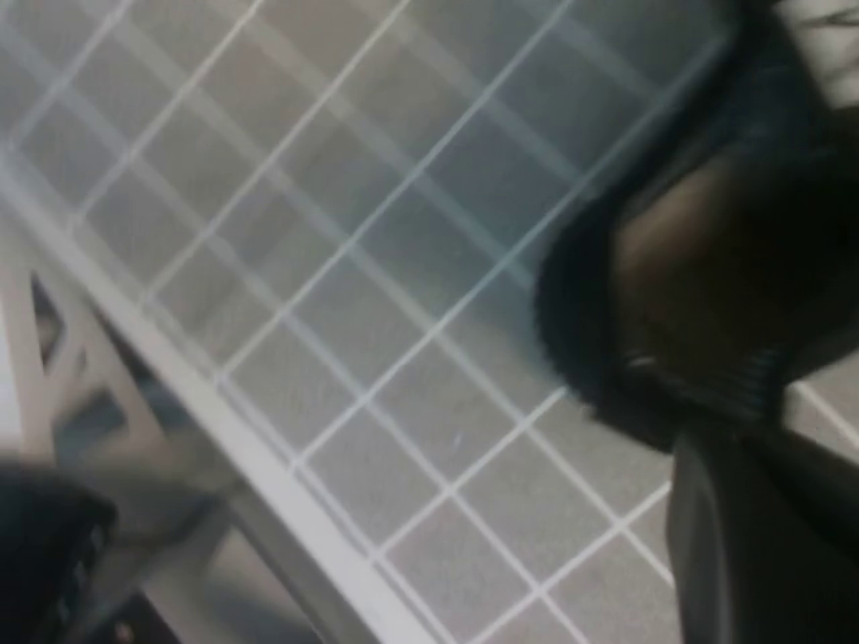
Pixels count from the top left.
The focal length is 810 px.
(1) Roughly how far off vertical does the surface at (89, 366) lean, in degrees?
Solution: 89 deg
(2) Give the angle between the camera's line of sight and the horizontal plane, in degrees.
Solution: 75 deg
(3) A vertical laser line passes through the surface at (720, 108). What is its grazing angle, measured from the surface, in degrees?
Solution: 73 deg
